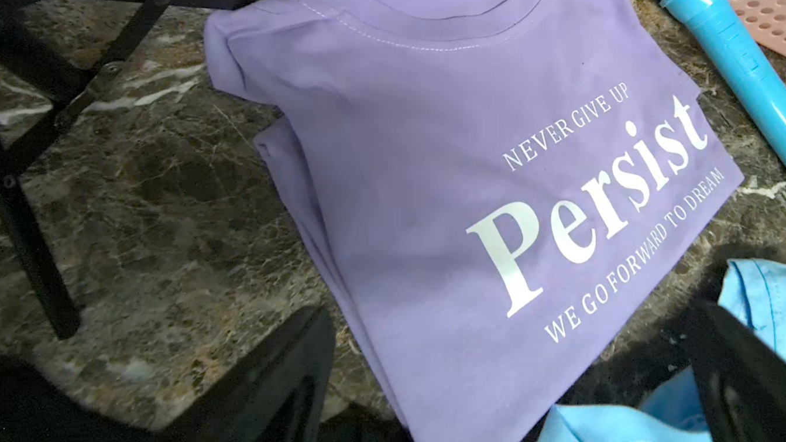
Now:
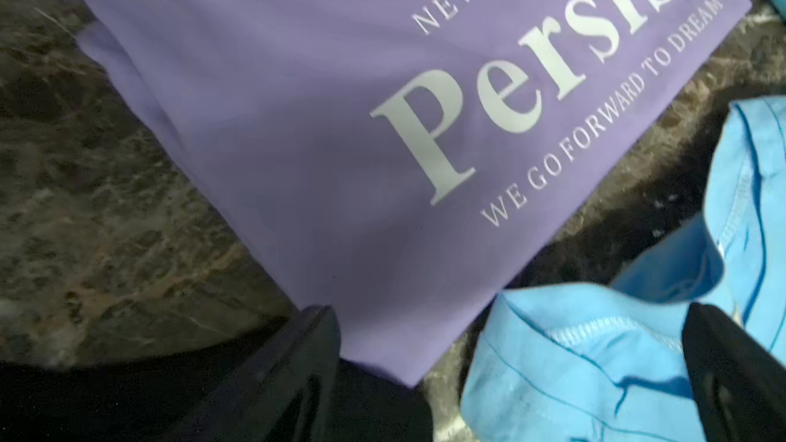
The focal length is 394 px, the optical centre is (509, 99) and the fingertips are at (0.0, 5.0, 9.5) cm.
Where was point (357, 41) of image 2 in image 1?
[462, 169]
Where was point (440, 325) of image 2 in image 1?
[506, 429]
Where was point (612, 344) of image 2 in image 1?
out of view
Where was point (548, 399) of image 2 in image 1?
out of view
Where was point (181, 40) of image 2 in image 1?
[339, 151]
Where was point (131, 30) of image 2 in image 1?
[308, 138]
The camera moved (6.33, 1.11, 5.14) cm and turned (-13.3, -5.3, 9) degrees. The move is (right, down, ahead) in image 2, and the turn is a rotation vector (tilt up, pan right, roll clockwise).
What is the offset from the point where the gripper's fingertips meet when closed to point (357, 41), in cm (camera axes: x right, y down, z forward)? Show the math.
In image 1: (462, 169)
Lens distortion: small
Corrected for the turn = (462, 169) rotated by (13.3, 5.3, -9) degrees = (503, 80)
Disparity in x = 503 - 357 = 146 px
Pixels from centre = 503 - 509 = -6 px
Depth = (focal length * move right - pixels from centre * move ahead) / disparity = (394 * 6.33 - (-6) * 5.14) / 146 = (2494.02 - (-30.84)) / 146 = 2524.86 / 146 = 17.3 cm
Right of the camera: about -6.6 cm
Down from the camera: about -2.4 cm
Offset = (right, down, depth) - fingertips = (-6.6, -2.4, 17.3) - (0.0, 5.0, 9.5) = (-6.6, -7.4, 7.8) cm
Between the fingers? no
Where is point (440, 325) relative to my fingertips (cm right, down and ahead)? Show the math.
In image 1: (506, 429)
Lens distortion: small
Corrected for the turn = (506, 429) rotated by (13.3, 5.3, -9) degrees = (579, 293)
Disparity in x = 579 - 440 = 139 px
Pixels from centre = 579 - 509 = 70 px
Depth = (focal length * move right - pixels from centre * move ahead) / disparity = (394 * 6.33 - 70 * 5.14) / 139 = (2494.02 - 359.8) / 139 = 2134.22 / 139 = 15.4 cm
Right of the camera: about -2.7 cm
Down from the camera: about 8.3 cm
Offset = (right, down, depth) - fingertips = (-2.7, 8.3, 15.4) - (0.0, 5.0, 9.5) = (-2.7, 3.3, 5.9) cm
Between the fingers? no
